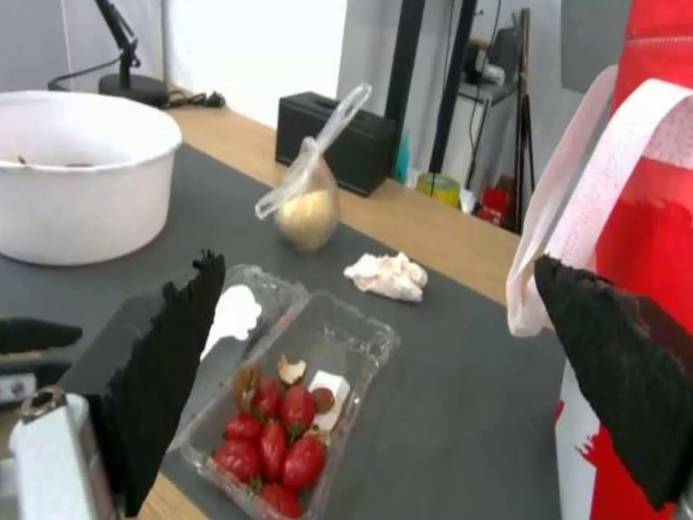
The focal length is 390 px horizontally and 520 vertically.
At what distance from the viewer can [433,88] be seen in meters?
1.346

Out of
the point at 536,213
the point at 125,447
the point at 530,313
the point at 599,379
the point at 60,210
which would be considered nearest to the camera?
the point at 125,447

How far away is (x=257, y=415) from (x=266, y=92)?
0.780 m

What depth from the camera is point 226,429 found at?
29.6 cm

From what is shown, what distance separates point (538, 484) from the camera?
0.333m

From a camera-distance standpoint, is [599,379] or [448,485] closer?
[599,379]

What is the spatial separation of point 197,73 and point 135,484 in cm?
111.8

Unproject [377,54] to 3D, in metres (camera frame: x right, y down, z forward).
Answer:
(0.076, -0.387, 0.979)

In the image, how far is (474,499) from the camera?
0.314 m

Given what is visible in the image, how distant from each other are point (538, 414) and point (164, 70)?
3.700 ft

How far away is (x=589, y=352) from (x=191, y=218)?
0.544 m

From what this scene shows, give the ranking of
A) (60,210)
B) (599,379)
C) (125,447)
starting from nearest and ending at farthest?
(125,447) → (599,379) → (60,210)

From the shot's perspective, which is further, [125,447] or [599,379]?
[599,379]

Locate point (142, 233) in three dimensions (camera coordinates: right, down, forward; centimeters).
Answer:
(-24.3, -2.5, 46.7)

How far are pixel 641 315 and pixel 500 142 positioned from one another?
2.957 metres

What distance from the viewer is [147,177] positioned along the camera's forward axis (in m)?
0.438

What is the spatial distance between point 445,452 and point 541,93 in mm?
2885

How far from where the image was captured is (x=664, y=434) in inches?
3.14

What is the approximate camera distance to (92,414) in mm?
72

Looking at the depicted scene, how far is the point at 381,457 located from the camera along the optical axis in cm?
32.8

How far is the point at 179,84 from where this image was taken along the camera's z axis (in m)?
1.096

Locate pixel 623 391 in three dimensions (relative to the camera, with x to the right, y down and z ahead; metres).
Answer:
(0.065, 0.023, 0.090)

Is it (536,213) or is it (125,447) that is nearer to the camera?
(125,447)
